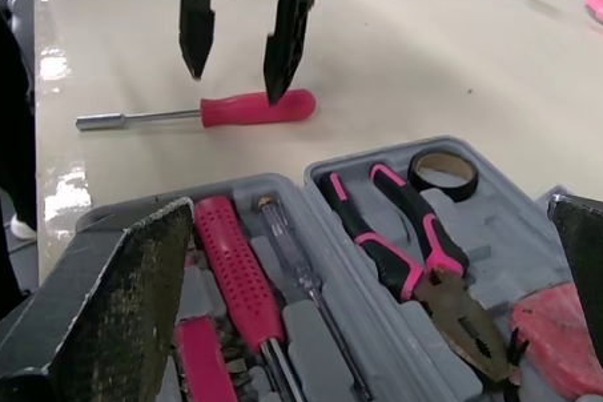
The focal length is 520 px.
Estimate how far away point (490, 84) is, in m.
0.460
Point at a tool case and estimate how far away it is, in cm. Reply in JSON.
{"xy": [430, 396], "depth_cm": 20.8}
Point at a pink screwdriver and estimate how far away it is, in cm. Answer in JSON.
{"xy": [246, 108], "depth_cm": 38.4}
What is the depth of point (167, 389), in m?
0.209
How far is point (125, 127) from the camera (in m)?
0.382
